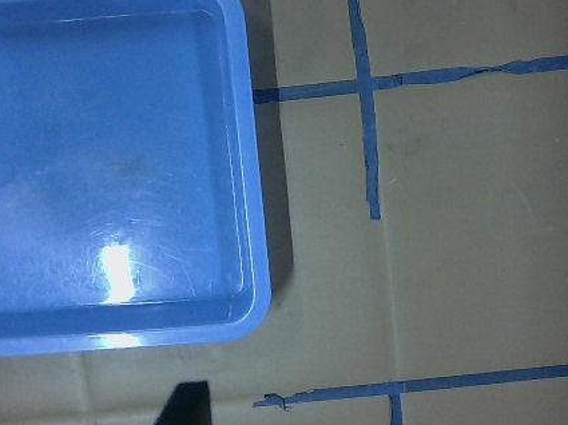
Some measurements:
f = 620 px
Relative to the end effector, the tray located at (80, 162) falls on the left.
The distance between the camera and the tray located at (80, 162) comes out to 18.3 in.
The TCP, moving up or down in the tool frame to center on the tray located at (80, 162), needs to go 1.1 in up.
